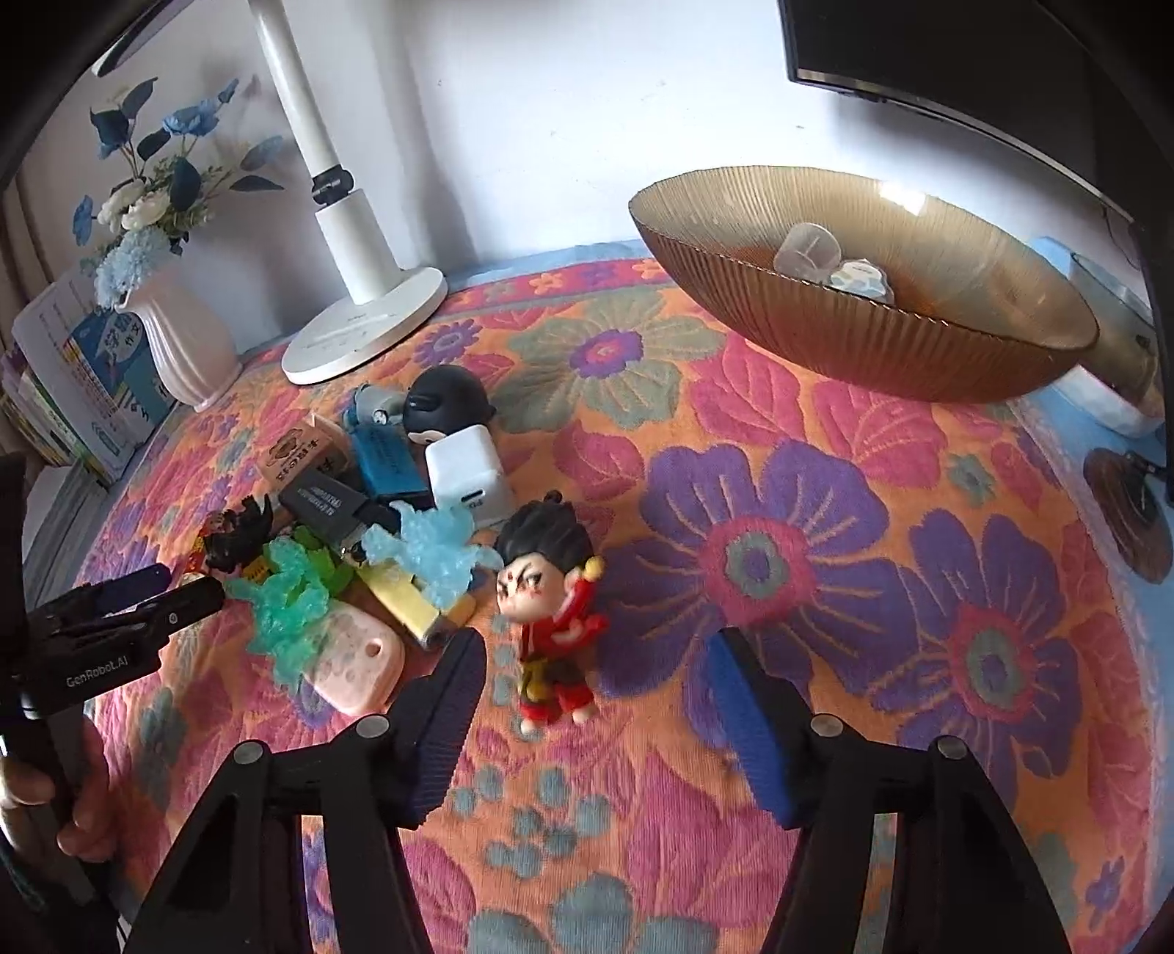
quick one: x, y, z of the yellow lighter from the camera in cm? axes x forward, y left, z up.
[14.0, 5.9, -2.6]
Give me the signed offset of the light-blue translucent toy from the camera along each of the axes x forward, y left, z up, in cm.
[13.6, 4.9, -1.0]
